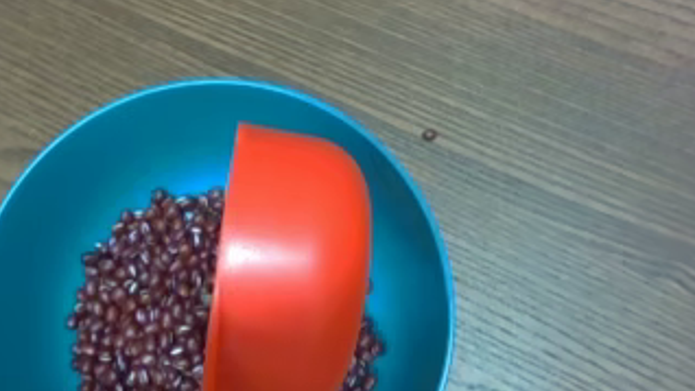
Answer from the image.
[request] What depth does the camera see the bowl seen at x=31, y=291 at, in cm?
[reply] 26.2
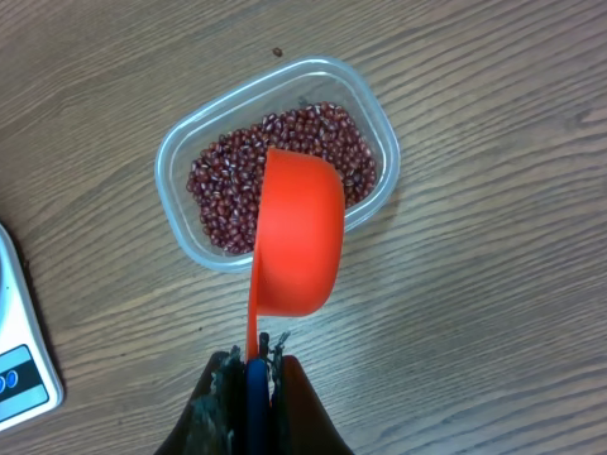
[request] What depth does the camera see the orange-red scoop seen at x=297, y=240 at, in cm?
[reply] 12.3
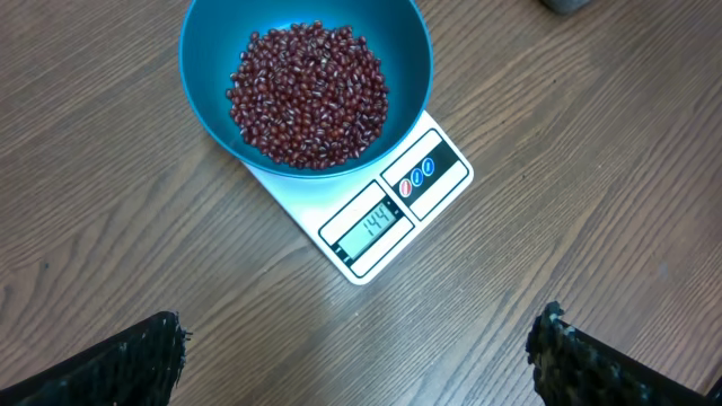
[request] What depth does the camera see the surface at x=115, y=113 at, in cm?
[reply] 31.8
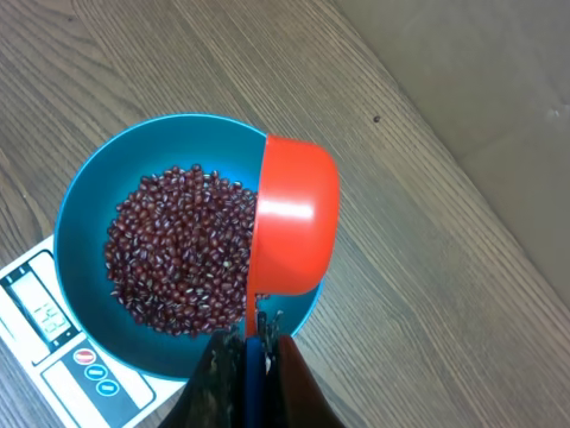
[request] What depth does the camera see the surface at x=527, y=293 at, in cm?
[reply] 41.2
